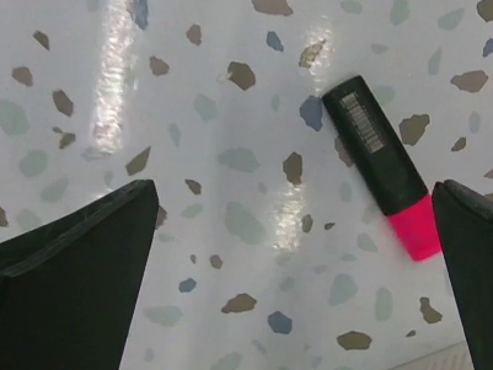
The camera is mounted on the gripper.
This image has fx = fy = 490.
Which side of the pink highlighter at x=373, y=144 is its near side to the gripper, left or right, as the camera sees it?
left
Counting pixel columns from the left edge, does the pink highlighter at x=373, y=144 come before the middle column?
no
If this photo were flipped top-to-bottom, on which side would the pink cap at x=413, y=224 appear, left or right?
right
